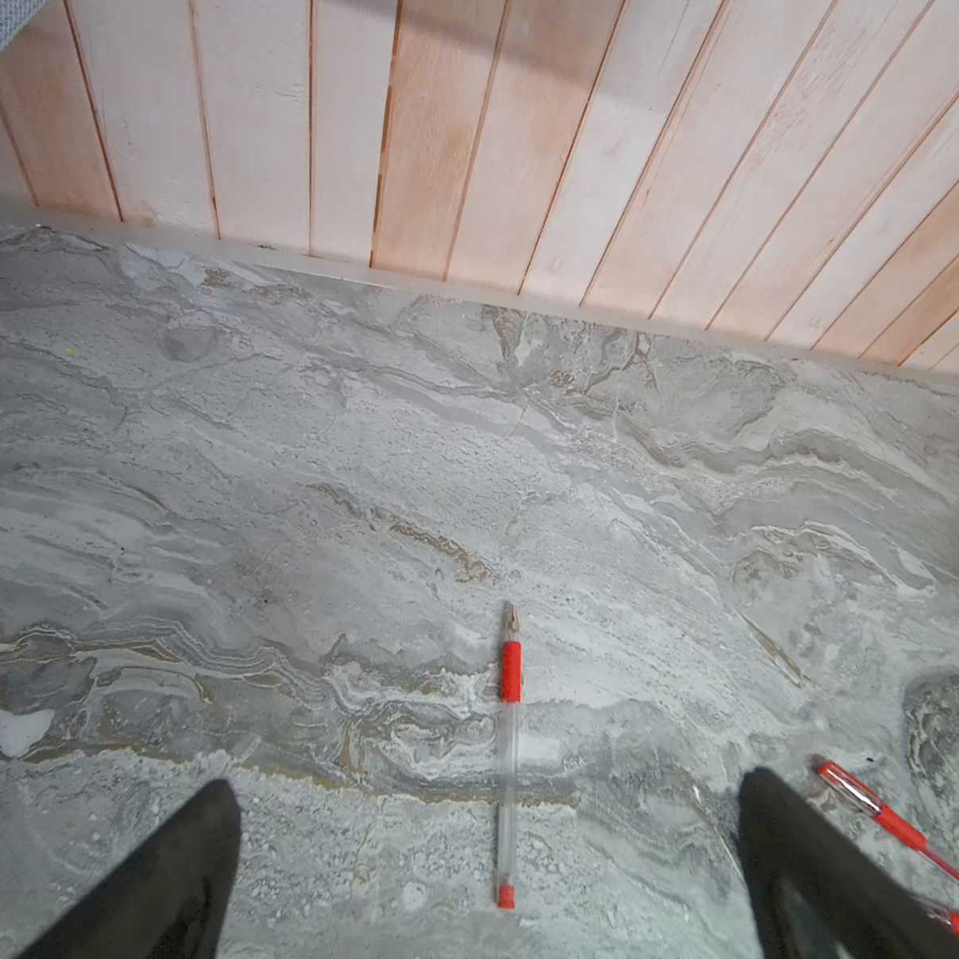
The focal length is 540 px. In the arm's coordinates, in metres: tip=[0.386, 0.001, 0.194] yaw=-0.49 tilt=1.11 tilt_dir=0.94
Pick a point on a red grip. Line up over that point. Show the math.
Red grip: at (511, 647)
Spot straight below the gripper: (382, 858)
Offset right in the picture ≈ 0.060 m
Offset up in the picture ≈ 0.092 m
Picture right, in the arm's axes = (cos(yaw), sin(yaw)) = (cos(-0.49), sin(-0.49)) = (0.882, -0.471)
Picture up, in the arm's axes = (-sin(yaw), cos(yaw)) = (0.471, 0.882)
Move = offset right × picture right + offset up × picture up = 0.060 × (0.882, -0.471) + 0.092 × (0.471, 0.882) = (0.096, 0.053) m
Goal = tip + move = (0.386, 0.001) + (0.096, 0.053) = (0.482, 0.054) m
Length of the move = √(0.096² + 0.053²) = 0.110 m
Already lined up (within 0.02 m)? 0.110 ≥ 0.02, so no
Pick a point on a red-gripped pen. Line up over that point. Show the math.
Red-gripped pen: at (831, 770)
Spot straight below the gripper: (382, 858)
Offset right in the picture ≈ 0.252 m
Offset up in the picture ≈ 0.042 m
Picture right, in the arm's axes = (cos(yaw), sin(yaw)) = (cos(-0.49), sin(-0.49)) = (0.882, -0.471)
Picture up, in the arm's axes = (-sin(yaw), cos(yaw)) = (0.471, 0.882)
Move = offset right × picture right + offset up × picture up = 0.252 × (0.882, -0.471) + 0.042 × (0.471, 0.882) = (0.242, -0.082) m
Goal = tip + move = (0.386, 0.001) + (0.242, -0.082) = (0.628, -0.081) m
Length of the move = √(0.242² + (-0.082)²) = 0.256 m
Already lined up (within 0.02 m)? 0.256 ≥ 0.02, so no
